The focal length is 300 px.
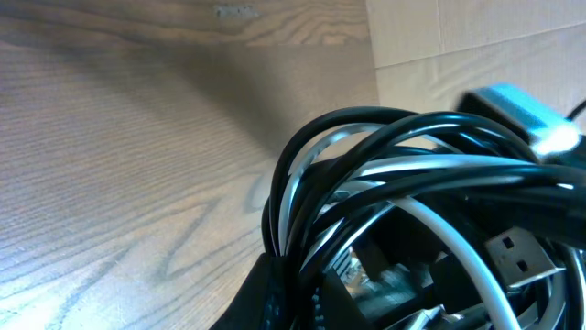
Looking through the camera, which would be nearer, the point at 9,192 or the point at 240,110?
the point at 9,192

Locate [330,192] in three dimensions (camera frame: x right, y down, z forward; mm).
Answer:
(11, 8, 91)

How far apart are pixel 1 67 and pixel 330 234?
0.266 m

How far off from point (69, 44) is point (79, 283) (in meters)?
0.199

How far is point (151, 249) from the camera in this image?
0.976ft

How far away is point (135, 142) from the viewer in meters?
0.286

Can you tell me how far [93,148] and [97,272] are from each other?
108 mm

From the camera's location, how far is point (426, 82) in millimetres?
765

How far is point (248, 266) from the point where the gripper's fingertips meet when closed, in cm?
33.7

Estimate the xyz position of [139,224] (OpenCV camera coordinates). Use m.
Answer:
(-0.152, 0.057, 0.288)

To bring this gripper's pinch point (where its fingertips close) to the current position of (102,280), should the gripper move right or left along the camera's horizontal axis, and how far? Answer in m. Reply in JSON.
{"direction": "left", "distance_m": 0.170}

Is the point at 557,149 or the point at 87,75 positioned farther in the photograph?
the point at 87,75

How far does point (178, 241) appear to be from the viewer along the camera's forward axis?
32.2 centimetres

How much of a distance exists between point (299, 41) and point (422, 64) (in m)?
0.398

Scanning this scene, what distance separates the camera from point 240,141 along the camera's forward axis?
40.0cm

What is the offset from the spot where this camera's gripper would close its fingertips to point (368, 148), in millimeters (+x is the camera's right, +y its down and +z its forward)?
(23, -39, -4)

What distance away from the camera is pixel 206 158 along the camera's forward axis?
355 mm

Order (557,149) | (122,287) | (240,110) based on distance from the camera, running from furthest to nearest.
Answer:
(240,110) → (122,287) → (557,149)

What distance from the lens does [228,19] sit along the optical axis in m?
0.385

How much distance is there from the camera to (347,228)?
3.76 inches

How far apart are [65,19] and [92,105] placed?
70mm

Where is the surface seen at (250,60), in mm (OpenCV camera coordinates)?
(-63, -147, 417)

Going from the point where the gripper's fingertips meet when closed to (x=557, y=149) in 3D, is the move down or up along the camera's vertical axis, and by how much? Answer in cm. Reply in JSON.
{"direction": "up", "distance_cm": 4.0}

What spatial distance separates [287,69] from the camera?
1.606ft

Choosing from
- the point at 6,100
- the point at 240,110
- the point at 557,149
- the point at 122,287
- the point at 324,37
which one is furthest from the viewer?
the point at 324,37

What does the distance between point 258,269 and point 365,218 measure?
38mm
